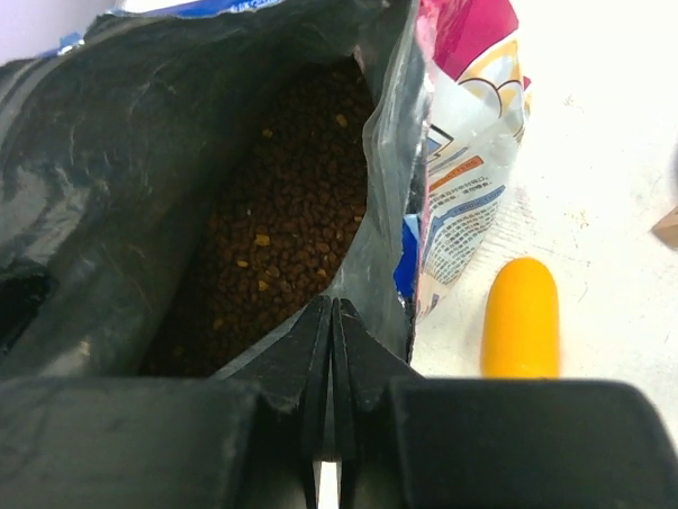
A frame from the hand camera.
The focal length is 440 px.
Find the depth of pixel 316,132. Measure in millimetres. 277 millimetres
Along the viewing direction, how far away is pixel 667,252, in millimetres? 346 millimetres
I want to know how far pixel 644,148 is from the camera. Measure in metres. 0.353 metres
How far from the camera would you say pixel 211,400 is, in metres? 0.032 metres
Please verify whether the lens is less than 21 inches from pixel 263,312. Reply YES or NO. YES
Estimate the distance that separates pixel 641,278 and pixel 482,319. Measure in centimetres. 12.7 centimetres
